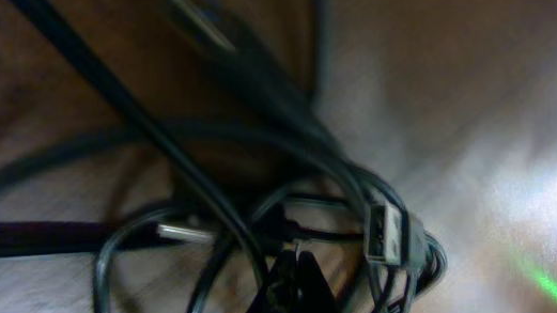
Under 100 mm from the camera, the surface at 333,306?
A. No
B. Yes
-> B.
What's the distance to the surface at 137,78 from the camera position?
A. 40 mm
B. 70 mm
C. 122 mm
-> B.
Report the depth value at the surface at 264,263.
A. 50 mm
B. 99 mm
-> B.
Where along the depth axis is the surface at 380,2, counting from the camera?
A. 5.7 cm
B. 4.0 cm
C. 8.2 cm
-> C.
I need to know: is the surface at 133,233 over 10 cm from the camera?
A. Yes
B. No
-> B.
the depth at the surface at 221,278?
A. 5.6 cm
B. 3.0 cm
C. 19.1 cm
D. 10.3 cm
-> D.
